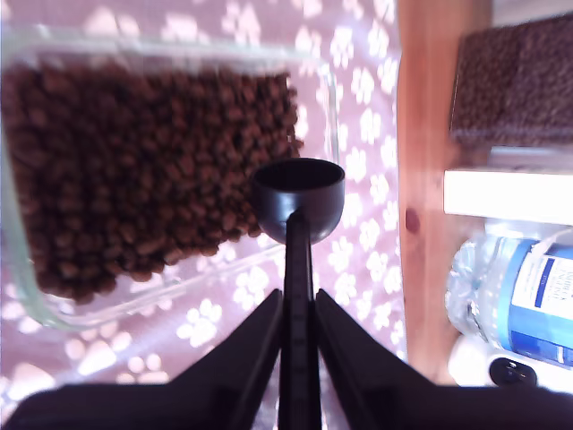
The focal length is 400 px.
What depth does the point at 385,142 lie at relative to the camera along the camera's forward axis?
411mm

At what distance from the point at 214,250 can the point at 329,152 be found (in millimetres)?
163

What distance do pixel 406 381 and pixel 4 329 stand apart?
0.203 m

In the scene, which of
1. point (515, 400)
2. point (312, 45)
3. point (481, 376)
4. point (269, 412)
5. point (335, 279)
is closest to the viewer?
point (515, 400)

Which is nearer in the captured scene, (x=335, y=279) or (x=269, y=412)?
(x=269, y=412)

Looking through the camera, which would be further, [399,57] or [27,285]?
[399,57]

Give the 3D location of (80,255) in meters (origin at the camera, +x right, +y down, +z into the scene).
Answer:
(-0.091, 0.017, 0.175)

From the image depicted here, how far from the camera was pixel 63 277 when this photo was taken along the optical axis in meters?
0.168

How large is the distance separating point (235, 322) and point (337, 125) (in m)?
0.187

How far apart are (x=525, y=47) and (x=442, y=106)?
0.102m

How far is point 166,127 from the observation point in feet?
0.666

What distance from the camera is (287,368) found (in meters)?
0.096

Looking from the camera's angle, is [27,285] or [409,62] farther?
[409,62]

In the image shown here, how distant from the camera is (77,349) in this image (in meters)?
0.223

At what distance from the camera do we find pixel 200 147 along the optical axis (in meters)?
0.216

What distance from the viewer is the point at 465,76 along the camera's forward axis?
0.498m

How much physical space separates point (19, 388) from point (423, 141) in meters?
0.431

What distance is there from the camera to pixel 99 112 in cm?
18.4

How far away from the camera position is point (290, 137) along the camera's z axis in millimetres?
264

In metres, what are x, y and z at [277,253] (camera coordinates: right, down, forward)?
(-0.012, 0.029, 0.323)

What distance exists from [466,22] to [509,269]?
313 millimetres

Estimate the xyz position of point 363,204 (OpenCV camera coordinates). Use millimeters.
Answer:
(69, -12, 396)

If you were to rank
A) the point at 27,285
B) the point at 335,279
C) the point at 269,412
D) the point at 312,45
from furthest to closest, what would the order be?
the point at 335,279 > the point at 312,45 > the point at 27,285 > the point at 269,412
